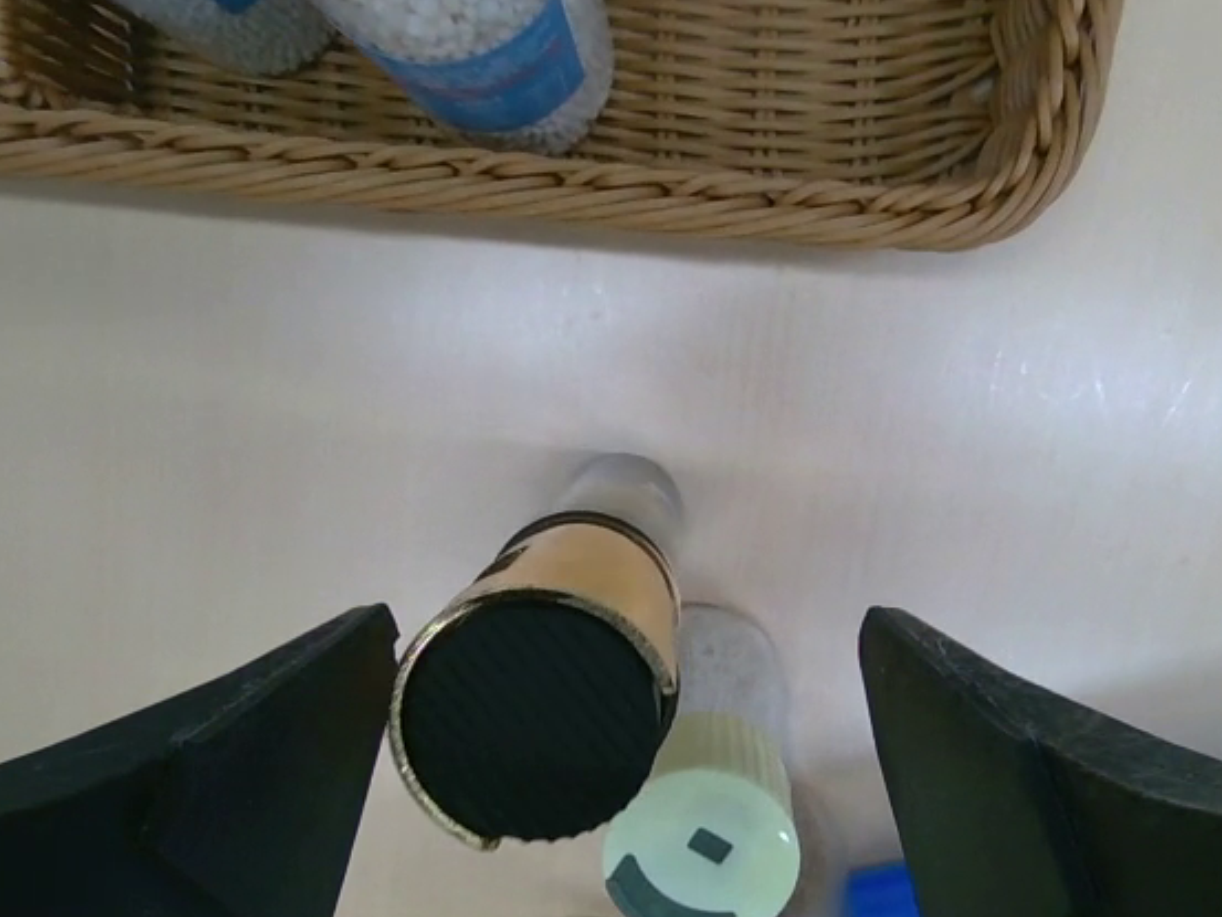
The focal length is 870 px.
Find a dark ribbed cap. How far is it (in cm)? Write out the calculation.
Location: (529, 721)
Edges: (401, 718), (659, 718)
Apparent span = 659 - 401 = 258 px
True span ≈ 3.8 cm
Depth = focal length * true span / apparent span = 870 * 3.8 / 258 = 12.8 cm
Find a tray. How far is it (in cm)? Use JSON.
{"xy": [891, 118], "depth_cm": 25.9}
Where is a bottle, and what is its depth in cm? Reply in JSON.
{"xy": [509, 65], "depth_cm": 18.6}
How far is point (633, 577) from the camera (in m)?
0.15
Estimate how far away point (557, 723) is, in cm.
12.6
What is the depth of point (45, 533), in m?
0.30
